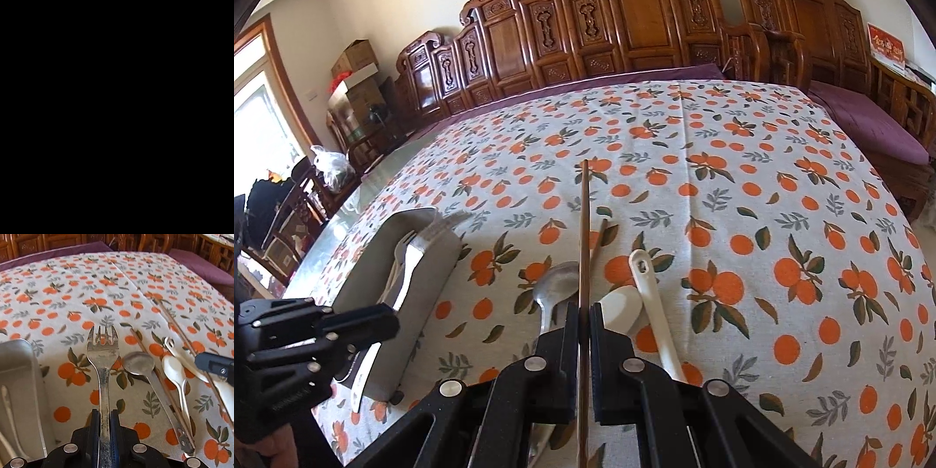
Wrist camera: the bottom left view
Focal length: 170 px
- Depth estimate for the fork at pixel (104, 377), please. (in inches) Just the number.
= 5.4
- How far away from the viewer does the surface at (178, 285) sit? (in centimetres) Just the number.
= 44.7
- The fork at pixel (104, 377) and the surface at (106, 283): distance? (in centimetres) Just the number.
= 33.0
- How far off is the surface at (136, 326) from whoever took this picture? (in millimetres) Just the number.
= 303
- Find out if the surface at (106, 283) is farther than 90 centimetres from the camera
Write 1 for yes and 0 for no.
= 0
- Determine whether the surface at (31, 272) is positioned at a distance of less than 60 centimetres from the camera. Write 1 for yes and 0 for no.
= 1
